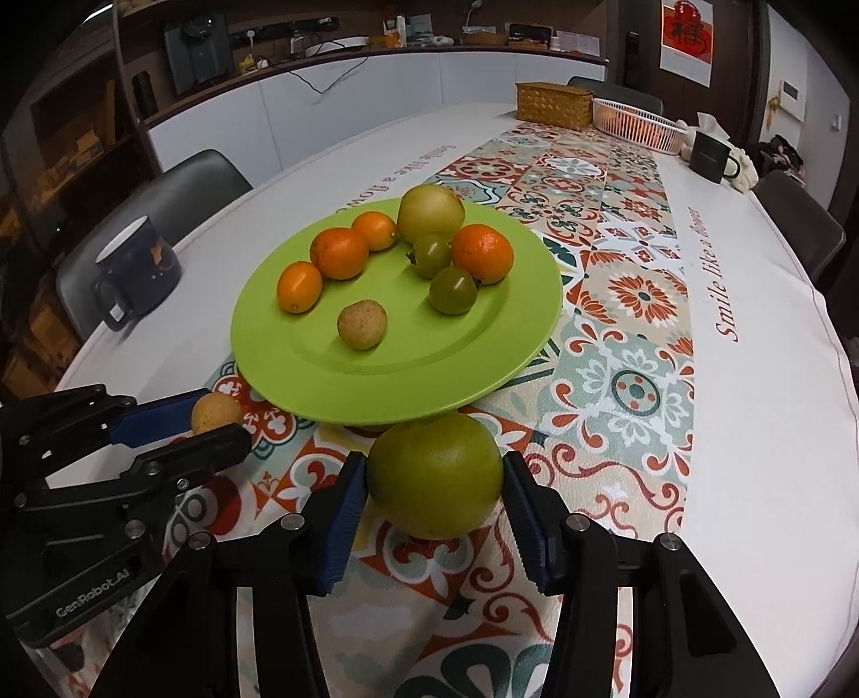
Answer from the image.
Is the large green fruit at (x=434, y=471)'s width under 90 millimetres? Yes.
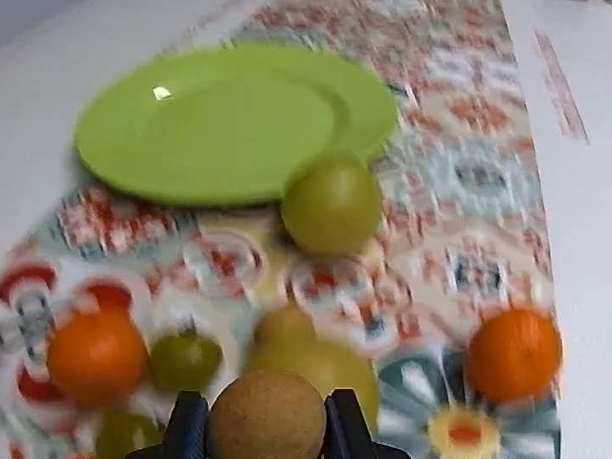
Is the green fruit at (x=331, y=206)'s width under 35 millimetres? No.
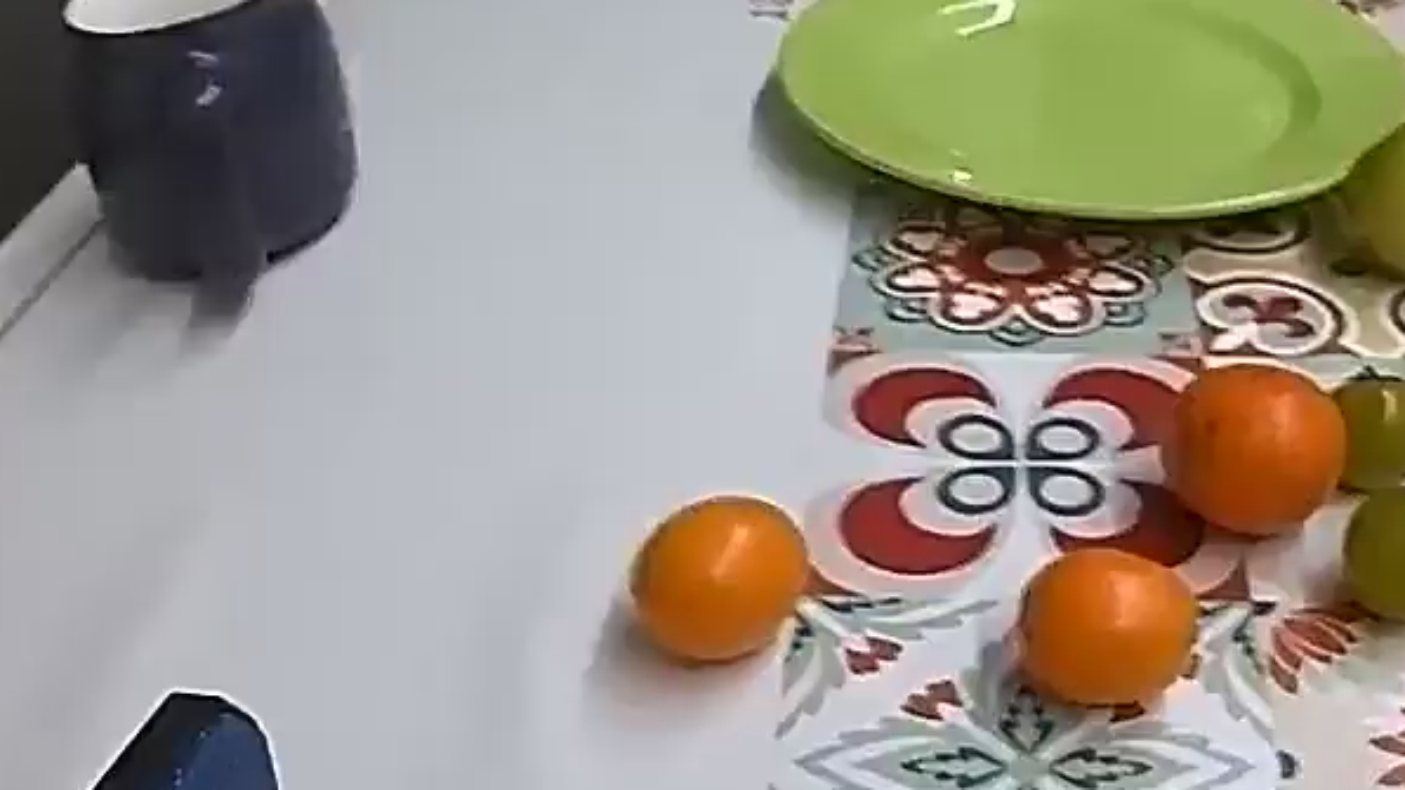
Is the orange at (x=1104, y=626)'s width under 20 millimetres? No.
